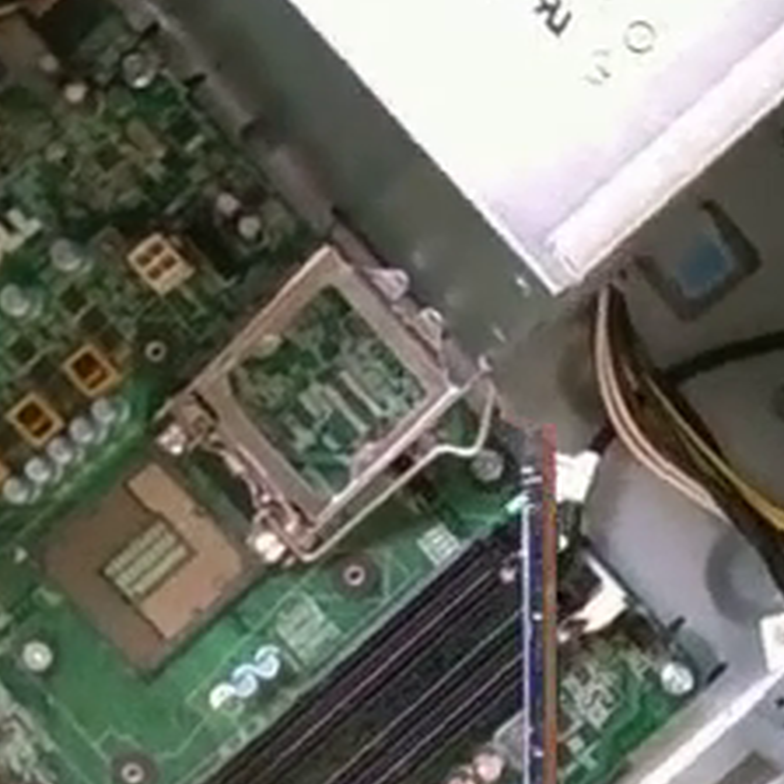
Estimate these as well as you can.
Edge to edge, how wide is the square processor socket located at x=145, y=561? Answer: 4.0 cm
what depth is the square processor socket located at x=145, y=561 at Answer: 34.6 cm
